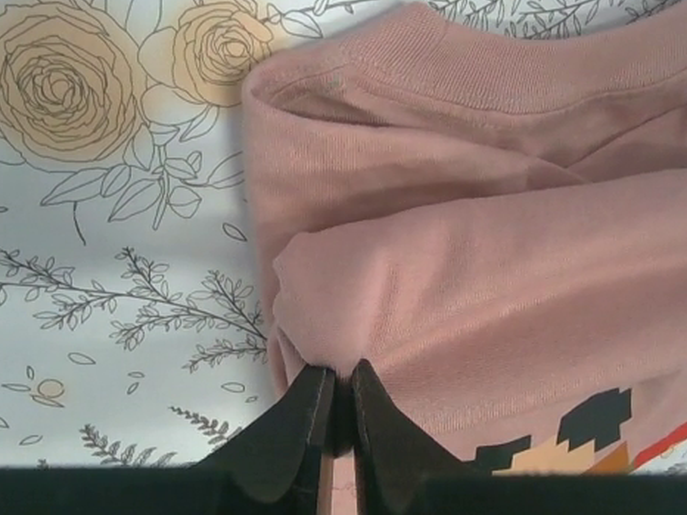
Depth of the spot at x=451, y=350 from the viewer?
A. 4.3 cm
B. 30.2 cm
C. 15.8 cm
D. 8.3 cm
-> C.
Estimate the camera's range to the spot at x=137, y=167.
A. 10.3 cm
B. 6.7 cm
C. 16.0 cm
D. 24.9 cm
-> C.
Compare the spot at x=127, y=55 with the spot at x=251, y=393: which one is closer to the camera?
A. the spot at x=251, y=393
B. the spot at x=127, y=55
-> B.
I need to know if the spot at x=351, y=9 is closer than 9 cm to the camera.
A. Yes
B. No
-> B.
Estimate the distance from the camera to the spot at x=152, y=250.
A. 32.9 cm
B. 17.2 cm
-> B.
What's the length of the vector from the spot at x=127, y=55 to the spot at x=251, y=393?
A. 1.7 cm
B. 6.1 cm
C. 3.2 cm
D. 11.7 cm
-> D.
